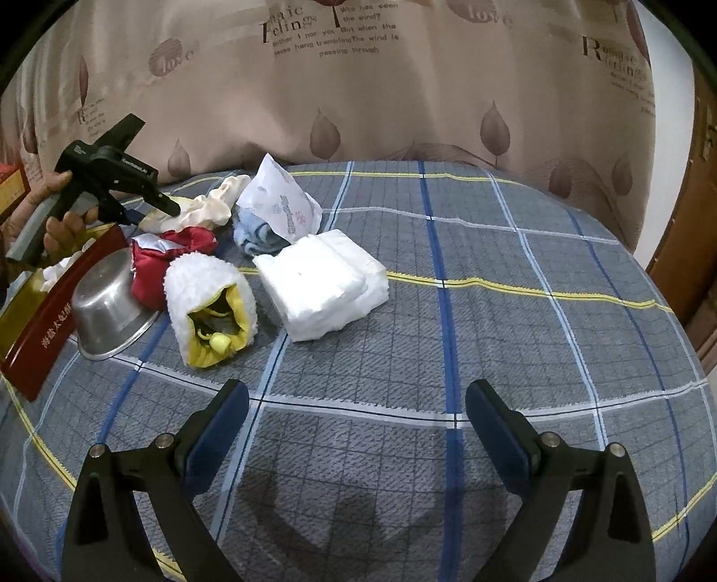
**Compared with the surface at (x=238, y=255), is the surface at (x=155, y=398) farther from the camera? (yes/no)**
No

**distance camera the surface at (x=345, y=424)**
12.8 centimeters

**what's the real distance the surface at (x=533, y=363) to the surface at (x=386, y=188)**
27.1 centimeters

**How far do you reckon the surface at (x=345, y=424) is from the surface at (x=454, y=156)?**
41.3 centimeters

**distance camera the surface at (x=386, y=188)**
33.1 centimeters

**depth from camera for the surface at (x=533, y=363)**
15.0 centimeters

**Of the two, the surface at (x=454, y=156) and the surface at (x=317, y=448), which one is farther back?**
The surface at (x=454, y=156)

**What's the spatial distance between the surface at (x=238, y=255) and the surface at (x=155, y=398)?**
15.2 centimeters

